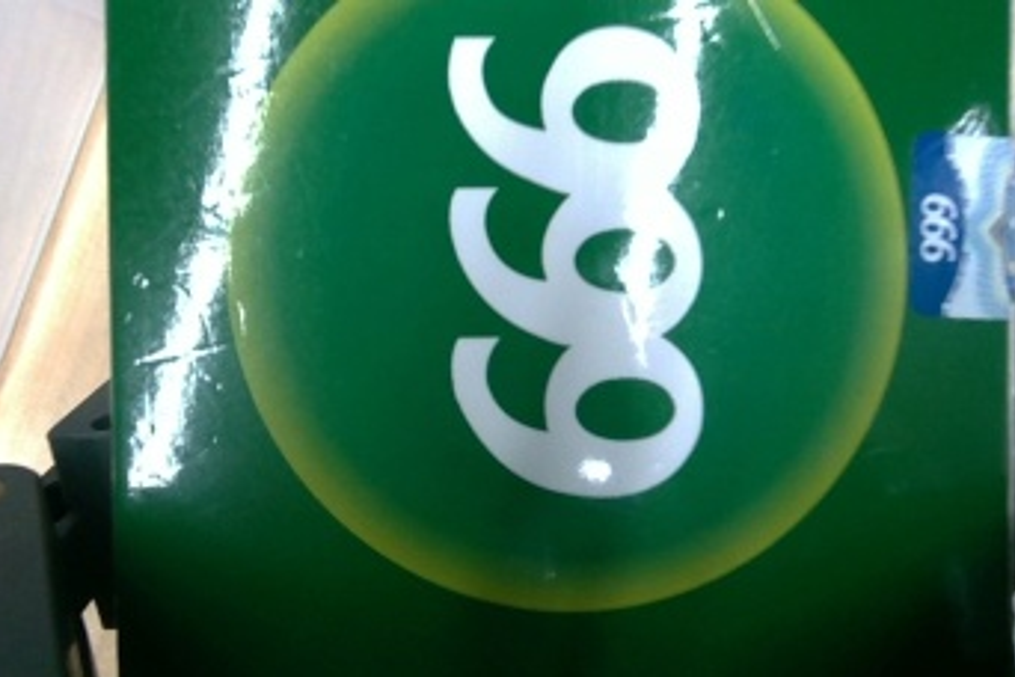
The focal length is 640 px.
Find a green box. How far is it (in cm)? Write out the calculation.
Position in the image: (562, 437)
Endpoints: (117, 354), (1007, 354)
Apparent size = 1007 − 117 = 890 px
Physical size ≈ 9.1 cm
Distance from the camera = focal length × physical size / apparent size = 640 × 9.1 / 890 = 6.5 cm
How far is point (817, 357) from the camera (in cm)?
6.5
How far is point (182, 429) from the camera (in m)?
0.066
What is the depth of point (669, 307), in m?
0.065
